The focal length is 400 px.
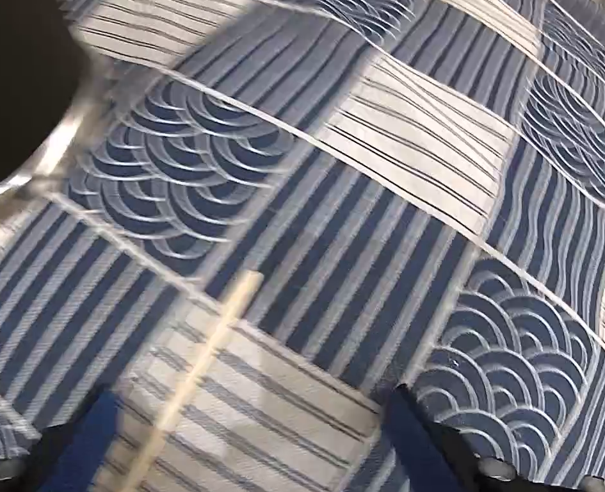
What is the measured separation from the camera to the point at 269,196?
0.140m

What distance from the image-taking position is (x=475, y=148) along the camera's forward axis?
0.162m

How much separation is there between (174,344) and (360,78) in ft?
0.448

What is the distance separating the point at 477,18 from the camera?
204mm

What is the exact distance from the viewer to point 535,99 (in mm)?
185

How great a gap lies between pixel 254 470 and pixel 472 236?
0.115 meters

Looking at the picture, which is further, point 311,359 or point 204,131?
point 204,131

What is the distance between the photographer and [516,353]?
0.130 m

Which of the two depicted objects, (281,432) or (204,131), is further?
(204,131)

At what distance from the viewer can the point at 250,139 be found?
0.485 feet

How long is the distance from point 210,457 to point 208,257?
65mm

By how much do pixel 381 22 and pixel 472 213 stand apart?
0.115 m

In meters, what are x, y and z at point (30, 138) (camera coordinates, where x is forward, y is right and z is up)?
(0.111, -0.093, 0.041)

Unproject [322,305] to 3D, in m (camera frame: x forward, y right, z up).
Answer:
(0.128, 0.007, -0.019)

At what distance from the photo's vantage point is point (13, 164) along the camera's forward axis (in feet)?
0.364

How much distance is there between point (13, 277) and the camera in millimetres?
117

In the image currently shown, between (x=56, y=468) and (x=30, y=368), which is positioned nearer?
(x=56, y=468)
